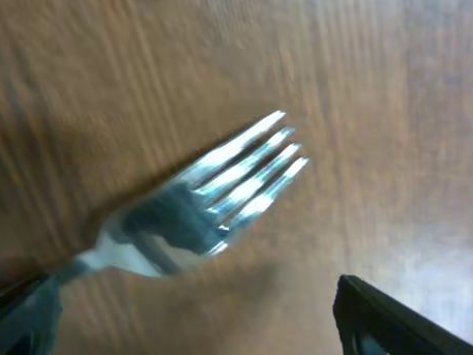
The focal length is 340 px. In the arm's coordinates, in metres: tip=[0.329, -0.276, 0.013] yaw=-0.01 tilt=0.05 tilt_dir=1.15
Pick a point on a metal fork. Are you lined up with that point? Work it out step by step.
Metal fork: pixel (196, 204)
Spot straight below the gripper: (191, 253)
Error right in the image ≈ 0.002 m
Error up in the image ≈ 0.019 m
Image right, in the arm's axes = (cos(yaw), sin(yaw)) = (cos(-0.01), sin(-0.01)) = (1.000, -0.010)
Image up, in the arm's axes = (-sin(yaw), cos(yaw)) = (0.010, 1.000)
Move = error right · image right + error up · image up = 0.002 · (1.000, -0.010) + 0.019 · (0.010, 1.000) = (0.002, 0.019) m
Goal = tip + move = (0.329, -0.276) + (0.002, 0.019) = (0.331, -0.257) m
Distance to move = √(0.002² + 0.019²) = 0.019 m
Lined up (within 0.02 m)? 0.019 < 0.02, so yes
